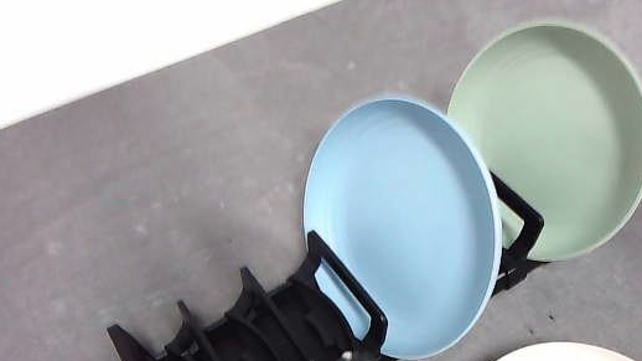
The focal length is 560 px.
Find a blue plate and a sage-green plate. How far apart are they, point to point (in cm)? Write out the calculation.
Blue plate: at (402, 196), depth ≈ 45.7 cm
Sage-green plate: at (553, 108), depth ≈ 49.7 cm
Gap across the image ≈ 15.8 cm
Depth gap = 49.7 - 45.7 = 4.0 cm
Total distance = √(gap across the image² + depth gap²) = √(15.8² + 4.0²) = 16.3 cm
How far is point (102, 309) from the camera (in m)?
0.52
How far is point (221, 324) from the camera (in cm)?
48.4
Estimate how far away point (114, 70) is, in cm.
69.3
